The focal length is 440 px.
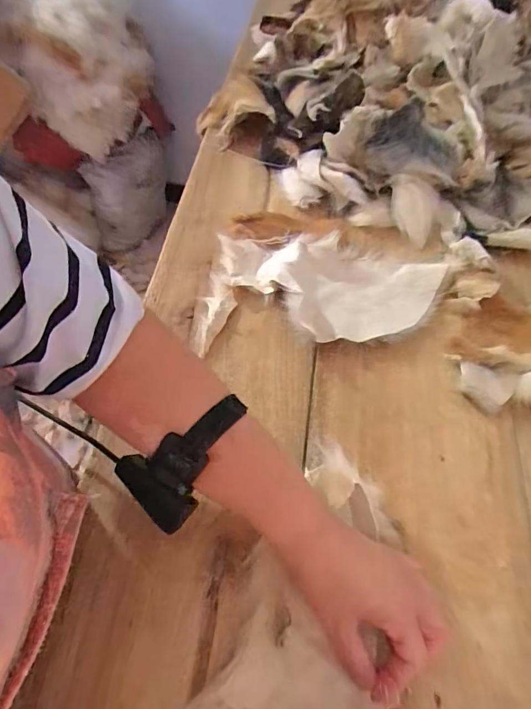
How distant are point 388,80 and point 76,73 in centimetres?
94.0

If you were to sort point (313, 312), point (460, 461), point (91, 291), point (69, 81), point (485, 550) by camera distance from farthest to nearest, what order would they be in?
point (69, 81) → point (313, 312) → point (460, 461) → point (485, 550) → point (91, 291)

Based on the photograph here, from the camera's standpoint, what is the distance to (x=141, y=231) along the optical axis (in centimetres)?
153.5

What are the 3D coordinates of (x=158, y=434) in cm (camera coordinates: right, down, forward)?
(-7.7, 5.8, 31.6)

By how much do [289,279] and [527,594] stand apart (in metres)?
0.37

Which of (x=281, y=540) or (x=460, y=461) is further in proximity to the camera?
(x=460, y=461)

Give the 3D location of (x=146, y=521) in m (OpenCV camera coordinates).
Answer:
(-0.108, 0.152, 0.396)

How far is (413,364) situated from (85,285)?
0.35 m

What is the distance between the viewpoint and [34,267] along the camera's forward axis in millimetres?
241

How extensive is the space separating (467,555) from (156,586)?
0.896 feet

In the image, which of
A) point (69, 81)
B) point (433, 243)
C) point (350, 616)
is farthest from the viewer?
point (69, 81)

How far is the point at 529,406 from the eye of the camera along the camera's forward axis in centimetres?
45.0

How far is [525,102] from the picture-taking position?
0.61m

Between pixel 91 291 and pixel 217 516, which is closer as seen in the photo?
pixel 91 291

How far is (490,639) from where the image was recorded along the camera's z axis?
35.4 centimetres

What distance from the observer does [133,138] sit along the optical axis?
4.543ft

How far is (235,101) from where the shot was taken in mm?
640

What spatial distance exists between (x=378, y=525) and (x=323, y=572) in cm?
8.2

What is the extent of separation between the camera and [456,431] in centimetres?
44.6

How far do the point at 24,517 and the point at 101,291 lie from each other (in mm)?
143

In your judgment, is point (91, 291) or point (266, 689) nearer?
point (91, 291)

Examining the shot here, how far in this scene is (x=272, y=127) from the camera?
0.61m

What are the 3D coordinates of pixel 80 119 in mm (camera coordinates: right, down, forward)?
(-518, -658, 1224)
